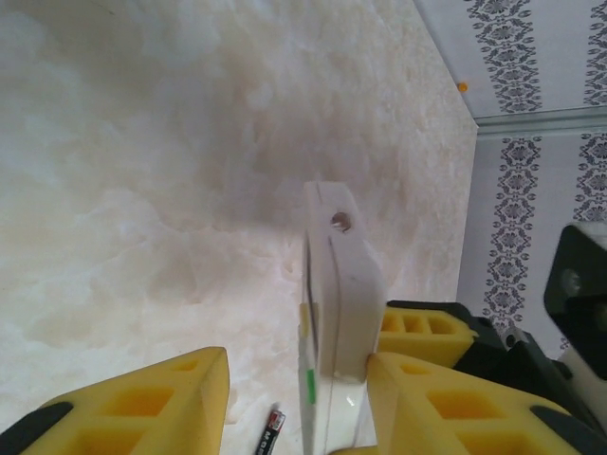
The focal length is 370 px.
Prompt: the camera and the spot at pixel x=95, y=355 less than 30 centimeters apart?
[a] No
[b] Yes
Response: [b]

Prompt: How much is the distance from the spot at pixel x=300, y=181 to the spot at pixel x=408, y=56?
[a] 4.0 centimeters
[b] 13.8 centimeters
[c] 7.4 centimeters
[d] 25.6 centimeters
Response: [d]

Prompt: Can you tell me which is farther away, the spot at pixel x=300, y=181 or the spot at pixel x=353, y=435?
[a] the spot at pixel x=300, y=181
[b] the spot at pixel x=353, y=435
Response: [a]

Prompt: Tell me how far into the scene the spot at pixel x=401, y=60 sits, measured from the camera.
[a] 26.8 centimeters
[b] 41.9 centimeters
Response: [b]

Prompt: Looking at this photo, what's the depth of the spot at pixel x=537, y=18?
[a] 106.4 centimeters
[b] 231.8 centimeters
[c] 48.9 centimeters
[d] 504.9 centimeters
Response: [c]

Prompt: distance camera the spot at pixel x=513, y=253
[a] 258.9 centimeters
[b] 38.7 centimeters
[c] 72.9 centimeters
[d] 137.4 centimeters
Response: [c]

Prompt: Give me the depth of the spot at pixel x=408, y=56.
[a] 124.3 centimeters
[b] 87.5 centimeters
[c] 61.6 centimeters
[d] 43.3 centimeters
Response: [d]

